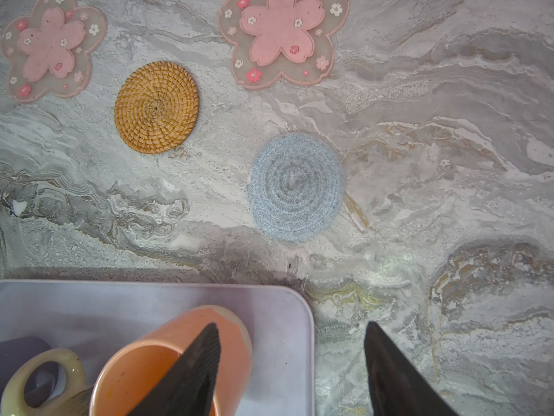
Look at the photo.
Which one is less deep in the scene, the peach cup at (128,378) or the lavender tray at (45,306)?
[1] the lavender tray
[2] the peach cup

2

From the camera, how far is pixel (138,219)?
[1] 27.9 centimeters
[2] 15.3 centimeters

1

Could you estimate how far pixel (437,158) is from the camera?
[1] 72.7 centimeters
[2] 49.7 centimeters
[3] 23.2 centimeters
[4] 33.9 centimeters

3

